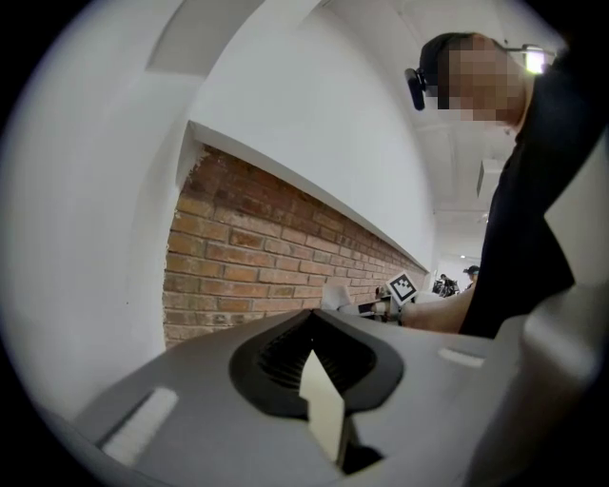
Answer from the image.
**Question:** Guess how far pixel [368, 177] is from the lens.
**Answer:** 611 mm

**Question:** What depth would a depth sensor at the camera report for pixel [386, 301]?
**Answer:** 297 mm

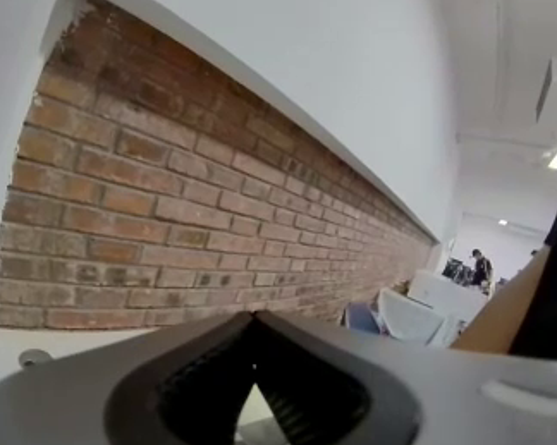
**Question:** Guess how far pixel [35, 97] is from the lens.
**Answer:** 298 mm

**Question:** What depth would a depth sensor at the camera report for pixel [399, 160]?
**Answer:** 1262 mm

